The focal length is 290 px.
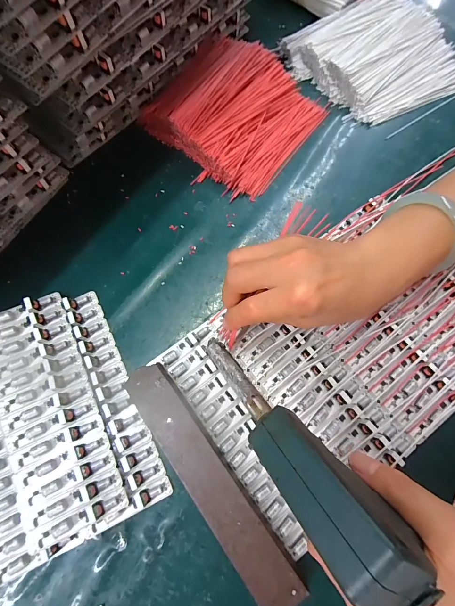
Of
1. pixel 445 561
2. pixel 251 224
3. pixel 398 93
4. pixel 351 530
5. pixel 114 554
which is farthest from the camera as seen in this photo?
pixel 398 93

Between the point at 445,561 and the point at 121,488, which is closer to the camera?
the point at 445,561

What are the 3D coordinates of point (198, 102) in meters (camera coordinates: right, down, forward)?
(-0.030, -0.208, 0.315)

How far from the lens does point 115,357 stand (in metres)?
0.267

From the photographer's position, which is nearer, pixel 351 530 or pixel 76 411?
pixel 351 530

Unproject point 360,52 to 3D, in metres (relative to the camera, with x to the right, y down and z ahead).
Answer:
(0.154, -0.289, 0.351)

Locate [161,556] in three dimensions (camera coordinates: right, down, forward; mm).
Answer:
(-52, 197, 222)

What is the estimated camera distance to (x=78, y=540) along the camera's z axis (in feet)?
0.731

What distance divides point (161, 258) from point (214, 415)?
0.526ft

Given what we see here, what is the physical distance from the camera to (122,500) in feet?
0.737

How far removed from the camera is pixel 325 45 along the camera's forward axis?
356mm

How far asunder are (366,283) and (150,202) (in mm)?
231

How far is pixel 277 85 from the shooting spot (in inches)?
13.32

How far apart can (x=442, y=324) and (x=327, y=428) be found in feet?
0.468

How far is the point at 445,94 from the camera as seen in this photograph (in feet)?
1.180

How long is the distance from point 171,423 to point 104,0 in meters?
0.326

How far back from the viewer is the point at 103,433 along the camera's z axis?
24.1 cm

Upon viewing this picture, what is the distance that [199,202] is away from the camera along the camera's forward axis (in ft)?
1.054

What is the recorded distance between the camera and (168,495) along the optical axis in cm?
23.3

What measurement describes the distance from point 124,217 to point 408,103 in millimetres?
354

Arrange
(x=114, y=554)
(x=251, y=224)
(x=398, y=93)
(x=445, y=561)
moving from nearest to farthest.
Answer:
(x=445, y=561) < (x=114, y=554) < (x=251, y=224) < (x=398, y=93)

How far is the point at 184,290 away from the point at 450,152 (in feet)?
1.080

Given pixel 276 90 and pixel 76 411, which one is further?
pixel 276 90
